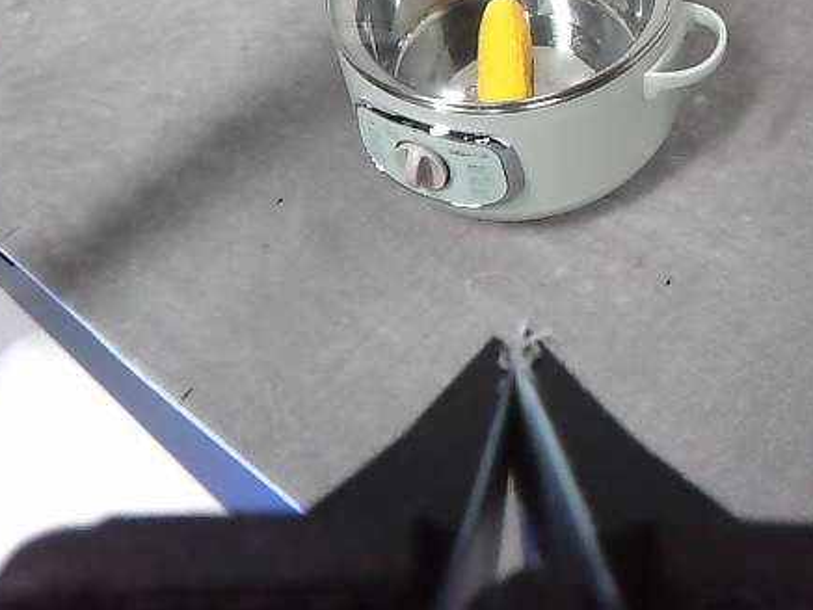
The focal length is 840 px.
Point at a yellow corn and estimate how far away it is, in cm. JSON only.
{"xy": [505, 39], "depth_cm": 60.3}
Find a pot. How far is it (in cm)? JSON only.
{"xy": [605, 43], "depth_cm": 62.2}
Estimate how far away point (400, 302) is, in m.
0.579
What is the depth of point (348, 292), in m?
0.586
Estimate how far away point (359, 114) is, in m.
0.561
